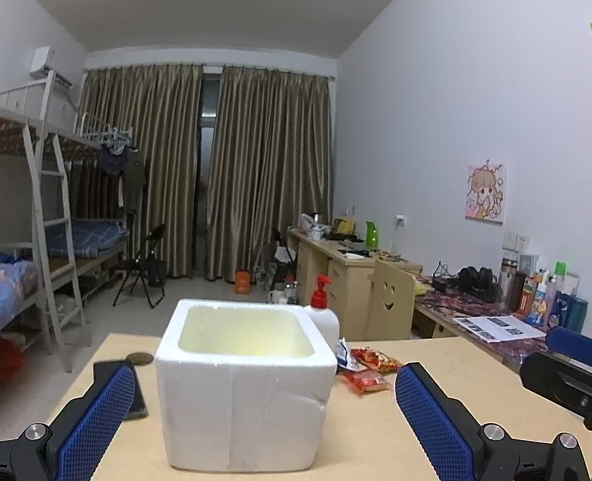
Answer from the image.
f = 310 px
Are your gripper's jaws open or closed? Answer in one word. Open
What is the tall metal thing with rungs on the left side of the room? It is a ladder attached to a bunk bed.
Does the white foam box at pixel (245, 390) appear deeper in the image than pixel (75, 59)? True or false? False
What's the camera depth reading for pixel (233, 64)? (in feet) Reply in plain English. About 11.0 feet.
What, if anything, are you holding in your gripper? I'm not holding anything.
